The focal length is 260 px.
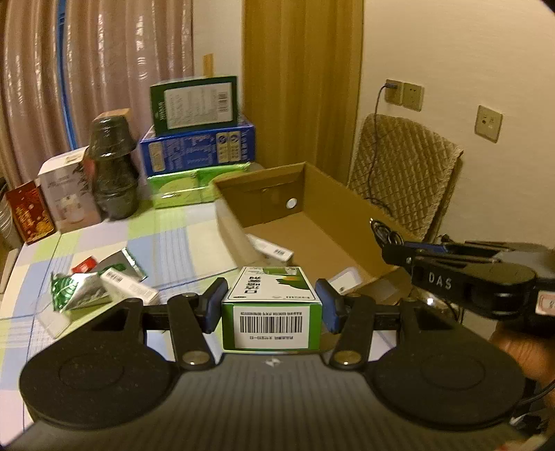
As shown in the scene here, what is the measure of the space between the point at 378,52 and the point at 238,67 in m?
0.53

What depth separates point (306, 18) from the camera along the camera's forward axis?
67.2cm

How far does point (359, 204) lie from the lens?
0.43m

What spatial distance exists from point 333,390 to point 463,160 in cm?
84.4

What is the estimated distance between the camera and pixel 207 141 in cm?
57.4

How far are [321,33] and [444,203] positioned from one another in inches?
28.10

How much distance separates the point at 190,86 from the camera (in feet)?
1.64

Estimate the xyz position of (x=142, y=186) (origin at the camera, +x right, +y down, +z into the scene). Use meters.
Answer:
(-0.382, -0.102, 0.688)

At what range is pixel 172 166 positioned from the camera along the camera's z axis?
58.1cm

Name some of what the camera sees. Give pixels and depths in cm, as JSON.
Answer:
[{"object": "green-and-white barcoded box", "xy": [271, 312], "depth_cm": 11.4}, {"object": "flat white carton", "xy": [274, 250], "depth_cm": 45.0}, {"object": "crumpled green foil packet", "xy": [77, 292], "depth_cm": 33.6}, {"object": "white medicine box", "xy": [129, 286], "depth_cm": 33.3}, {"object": "large open brown cardboard box", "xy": [333, 204], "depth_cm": 50.6}]

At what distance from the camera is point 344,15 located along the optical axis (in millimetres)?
713

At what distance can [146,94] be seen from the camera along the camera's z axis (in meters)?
1.23

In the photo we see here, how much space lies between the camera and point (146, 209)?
63.1cm

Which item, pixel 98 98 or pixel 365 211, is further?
pixel 98 98

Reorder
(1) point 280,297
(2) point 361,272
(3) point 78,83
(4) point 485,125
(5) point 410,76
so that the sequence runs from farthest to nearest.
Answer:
(3) point 78,83 → (5) point 410,76 → (4) point 485,125 → (2) point 361,272 → (1) point 280,297

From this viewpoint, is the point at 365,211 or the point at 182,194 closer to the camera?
the point at 365,211

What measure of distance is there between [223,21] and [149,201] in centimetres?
69.9

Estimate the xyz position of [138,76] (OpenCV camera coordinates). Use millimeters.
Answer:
(-758, -820, 1161)
